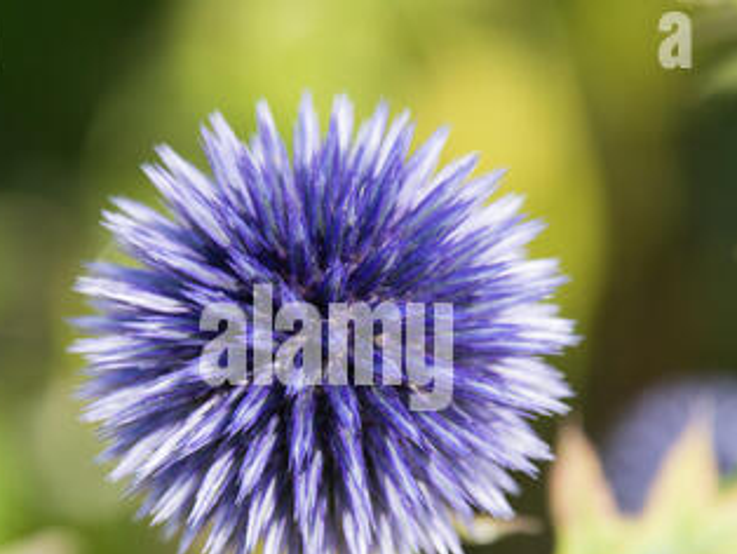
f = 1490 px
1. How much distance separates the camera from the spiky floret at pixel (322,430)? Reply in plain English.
The spiky floret at pixel (322,430) appears at a camera distance of 0.123 m.
